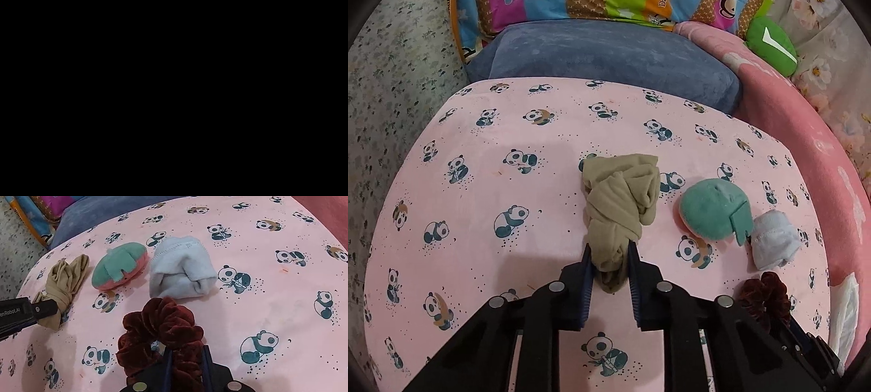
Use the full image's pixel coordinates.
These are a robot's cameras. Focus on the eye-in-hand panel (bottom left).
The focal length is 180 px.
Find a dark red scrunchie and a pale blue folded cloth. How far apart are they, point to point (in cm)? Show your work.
Dark red scrunchie: at (163, 337), depth ≈ 12.4 cm
Pale blue folded cloth: at (183, 270), depth ≈ 14.3 cm
Offset across the image ≈ 5.3 cm
Depth offset = 14.3 − 12.4 = 1.9 cm
Distance = √(offset across the image² + depth offset²) = √(5.3² + 1.9²) = 5.6 cm
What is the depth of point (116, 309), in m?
0.181
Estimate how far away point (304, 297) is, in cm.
14.2
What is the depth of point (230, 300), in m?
0.158
